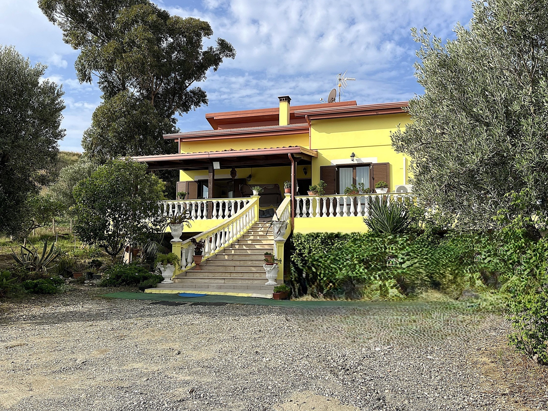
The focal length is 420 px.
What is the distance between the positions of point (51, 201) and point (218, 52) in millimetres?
17275

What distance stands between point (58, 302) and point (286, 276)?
18.7 ft

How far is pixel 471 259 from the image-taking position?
9.70 metres

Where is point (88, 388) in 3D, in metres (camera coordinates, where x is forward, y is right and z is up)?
(4.34, -1.92, -1.89)

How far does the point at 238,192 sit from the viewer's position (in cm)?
1884

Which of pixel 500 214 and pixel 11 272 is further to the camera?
pixel 11 272

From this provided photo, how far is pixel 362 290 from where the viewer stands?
10062 millimetres

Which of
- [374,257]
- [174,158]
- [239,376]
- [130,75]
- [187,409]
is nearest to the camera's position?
[187,409]

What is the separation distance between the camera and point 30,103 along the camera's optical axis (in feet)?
37.7

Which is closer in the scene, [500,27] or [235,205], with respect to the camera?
[500,27]

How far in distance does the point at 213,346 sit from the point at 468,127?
446cm

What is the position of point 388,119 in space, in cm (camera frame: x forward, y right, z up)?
(1577, 426, 322)

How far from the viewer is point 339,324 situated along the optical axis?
7.14 m

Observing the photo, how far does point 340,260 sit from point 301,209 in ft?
13.8

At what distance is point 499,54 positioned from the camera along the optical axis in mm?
5203

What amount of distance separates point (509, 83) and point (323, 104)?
17755 millimetres

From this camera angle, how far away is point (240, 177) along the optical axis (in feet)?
61.6

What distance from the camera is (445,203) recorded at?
5.75 metres

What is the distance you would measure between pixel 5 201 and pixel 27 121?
7.96ft

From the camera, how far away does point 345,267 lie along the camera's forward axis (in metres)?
10.7

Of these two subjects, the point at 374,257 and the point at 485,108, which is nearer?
the point at 485,108

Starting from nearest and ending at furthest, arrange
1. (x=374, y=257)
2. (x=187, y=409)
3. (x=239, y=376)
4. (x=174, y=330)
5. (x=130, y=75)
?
1. (x=187, y=409)
2. (x=239, y=376)
3. (x=174, y=330)
4. (x=374, y=257)
5. (x=130, y=75)

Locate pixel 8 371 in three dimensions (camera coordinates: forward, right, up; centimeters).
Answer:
(488, -309, -193)
